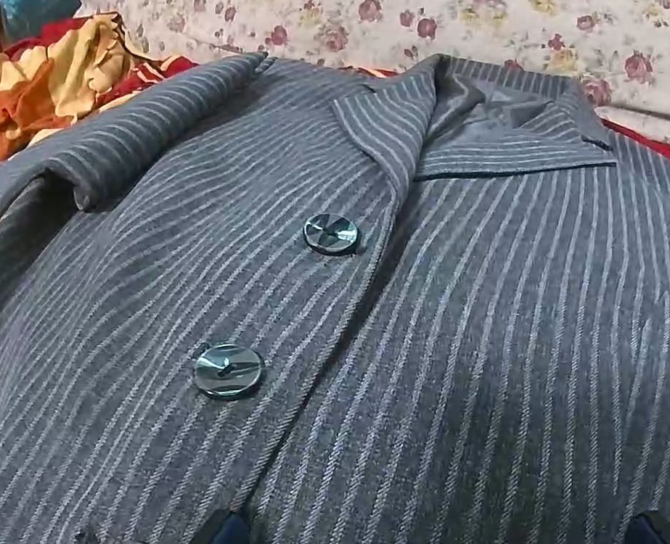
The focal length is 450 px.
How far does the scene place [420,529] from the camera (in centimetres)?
9.2

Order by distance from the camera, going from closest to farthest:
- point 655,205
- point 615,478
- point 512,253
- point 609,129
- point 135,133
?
1. point 615,478
2. point 512,253
3. point 655,205
4. point 135,133
5. point 609,129

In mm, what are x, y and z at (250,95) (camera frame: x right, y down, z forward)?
(-67, -134, 316)

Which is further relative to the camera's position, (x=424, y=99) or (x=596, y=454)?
(x=424, y=99)

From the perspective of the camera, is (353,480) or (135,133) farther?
(135,133)

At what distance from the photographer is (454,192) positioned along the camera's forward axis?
0.201 m

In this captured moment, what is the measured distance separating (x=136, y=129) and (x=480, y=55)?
294mm

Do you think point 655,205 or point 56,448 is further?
point 655,205

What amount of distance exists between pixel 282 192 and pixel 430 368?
0.114 meters

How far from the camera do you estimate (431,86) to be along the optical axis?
0.328 m

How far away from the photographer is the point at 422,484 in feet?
0.329

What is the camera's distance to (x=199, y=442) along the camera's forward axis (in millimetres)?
113

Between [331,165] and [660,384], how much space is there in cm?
17.4

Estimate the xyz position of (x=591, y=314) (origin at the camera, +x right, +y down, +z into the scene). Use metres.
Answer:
(0.089, 0.012, 0.138)

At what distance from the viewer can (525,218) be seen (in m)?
0.186

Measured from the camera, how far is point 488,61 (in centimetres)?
36.4

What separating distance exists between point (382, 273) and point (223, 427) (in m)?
0.076

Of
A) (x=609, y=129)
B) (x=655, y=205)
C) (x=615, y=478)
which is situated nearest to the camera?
(x=615, y=478)

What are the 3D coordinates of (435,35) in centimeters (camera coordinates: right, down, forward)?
(7.9, -23.3, 38.2)

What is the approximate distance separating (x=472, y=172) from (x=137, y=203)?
16.9 centimetres

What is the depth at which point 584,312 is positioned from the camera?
13.9 centimetres

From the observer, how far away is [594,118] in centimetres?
29.2

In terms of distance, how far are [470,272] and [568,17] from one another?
0.326 m
